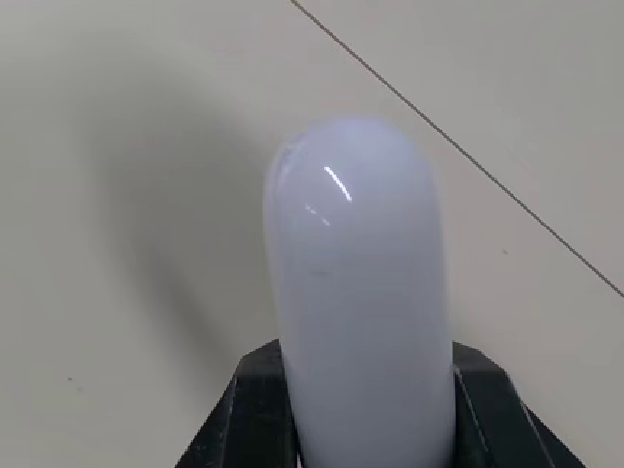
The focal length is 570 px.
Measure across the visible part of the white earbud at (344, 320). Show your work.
Actual size ≈ 2.1 cm
Endpoints: (280, 328), (447, 309)
Size in the image = √((447 - 280)² + (328 - 309)²) = 168 px
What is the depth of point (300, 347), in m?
0.069
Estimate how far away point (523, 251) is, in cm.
22.6
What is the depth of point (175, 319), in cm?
19.8
